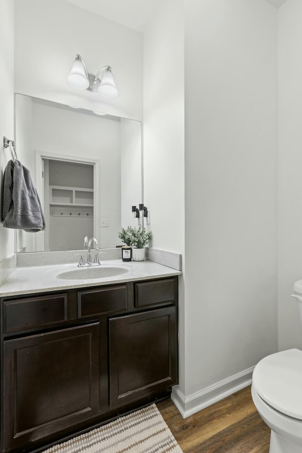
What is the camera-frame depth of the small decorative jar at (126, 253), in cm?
181.4
